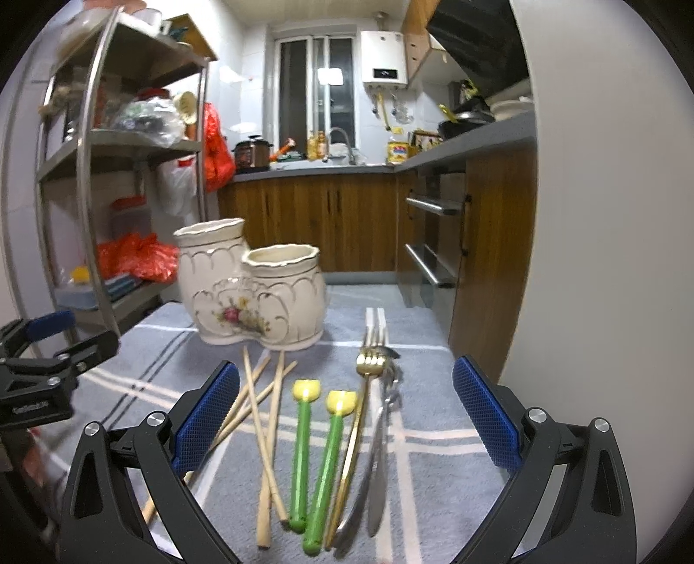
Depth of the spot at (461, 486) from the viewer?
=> 4.7 inches.
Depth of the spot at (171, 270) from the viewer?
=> 26.3 inches.
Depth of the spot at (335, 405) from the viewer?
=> 7.7 inches.
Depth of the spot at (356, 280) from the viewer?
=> 70.7 inches.
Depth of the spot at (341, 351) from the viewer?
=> 10.7 inches.
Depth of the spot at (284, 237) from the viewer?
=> 66.6 inches.
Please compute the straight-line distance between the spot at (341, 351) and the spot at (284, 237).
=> 60.1 inches.
